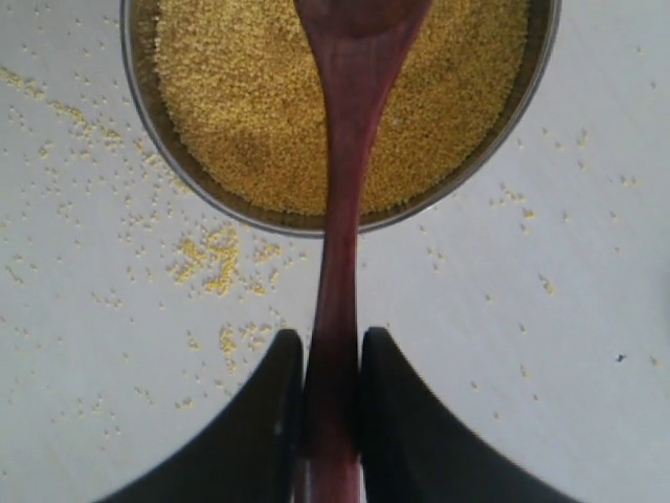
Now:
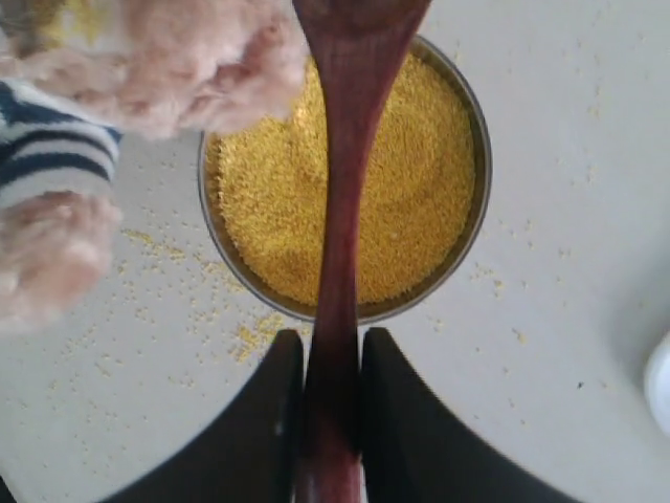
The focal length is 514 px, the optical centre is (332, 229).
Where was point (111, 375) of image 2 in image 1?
[24, 283]
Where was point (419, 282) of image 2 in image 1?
[420, 192]
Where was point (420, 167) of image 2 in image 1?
[445, 21]
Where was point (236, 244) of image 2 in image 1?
[170, 114]
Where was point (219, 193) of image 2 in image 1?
[155, 40]
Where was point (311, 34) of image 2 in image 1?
moved
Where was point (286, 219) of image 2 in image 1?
[245, 86]
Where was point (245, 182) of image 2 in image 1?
[193, 27]
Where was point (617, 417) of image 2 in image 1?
[661, 406]
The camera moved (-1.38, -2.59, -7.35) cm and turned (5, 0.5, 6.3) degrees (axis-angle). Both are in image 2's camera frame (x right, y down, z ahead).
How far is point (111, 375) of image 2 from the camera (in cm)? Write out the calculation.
Match in image 1: (24, 283)
Lens distortion: small
With the camera's turn undone = (24, 283) rotated by (-5, -0.5, -6.3) degrees = (23, 364)
Disparity in x = 23 - 111 = -88 px
Pixels from centre = 23 - 332 = -309 px
Depth = (focal length * move right - pixels from centre * move ahead) / disparity = (514 * (-1.38) - (-309) * (-7.35)) / (-88) = (-709.32 - 2271.15) / (-88) = -2980.47 / (-88) = 33.9 cm
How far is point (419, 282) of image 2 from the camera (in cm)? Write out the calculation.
Match in image 1: (420, 192)
Lens distortion: small
With the camera's turn undone = (420, 192) rotated by (-5, -0.5, -6.3) degrees = (413, 228)
Disparity in y = 228 - 282 = -54 px
Pixels from centre = 228 - 229 = -1 px
Depth = (focal length * move down - pixels from centre * move ahead) / disparity = (514 * (-2.59) - (-1) * (-7.35)) / (-54) = (-1331.26 - 7.35) / (-54) = -1338.61 / (-54) = 24.8 cm
